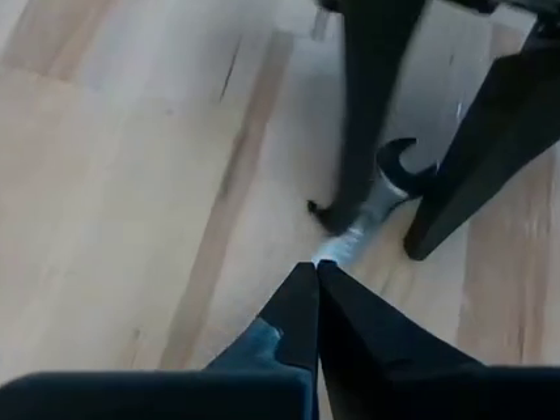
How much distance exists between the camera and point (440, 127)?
158mm

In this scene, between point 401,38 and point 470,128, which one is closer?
point 401,38

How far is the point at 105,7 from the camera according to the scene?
0.159 meters

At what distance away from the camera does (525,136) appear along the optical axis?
0.118 m

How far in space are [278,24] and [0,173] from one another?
112 mm

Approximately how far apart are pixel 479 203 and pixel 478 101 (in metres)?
0.033

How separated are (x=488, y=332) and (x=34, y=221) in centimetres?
14.8

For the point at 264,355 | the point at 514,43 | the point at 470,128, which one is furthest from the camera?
the point at 514,43

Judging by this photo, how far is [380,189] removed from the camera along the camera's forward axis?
0.147 metres

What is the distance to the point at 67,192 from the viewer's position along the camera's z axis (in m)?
0.136

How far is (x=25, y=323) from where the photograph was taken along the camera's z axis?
0.401ft

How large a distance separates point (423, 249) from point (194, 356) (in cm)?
7.9

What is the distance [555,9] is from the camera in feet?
0.360

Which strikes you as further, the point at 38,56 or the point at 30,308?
the point at 38,56

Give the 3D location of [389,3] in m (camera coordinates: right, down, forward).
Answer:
(0.028, -0.052, 0.106)

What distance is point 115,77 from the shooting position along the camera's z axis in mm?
150

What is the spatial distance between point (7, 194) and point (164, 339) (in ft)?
0.225

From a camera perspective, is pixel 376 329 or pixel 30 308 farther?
pixel 30 308

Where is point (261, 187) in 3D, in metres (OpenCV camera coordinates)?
(-0.006, -0.007, 0.143)

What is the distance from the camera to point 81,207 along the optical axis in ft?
0.442

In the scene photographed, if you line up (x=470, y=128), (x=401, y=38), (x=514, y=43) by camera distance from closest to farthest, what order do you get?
(x=401, y=38)
(x=470, y=128)
(x=514, y=43)

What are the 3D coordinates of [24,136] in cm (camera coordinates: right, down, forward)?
(-8.5, -2.4, 14.0)

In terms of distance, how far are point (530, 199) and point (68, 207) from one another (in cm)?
15.9
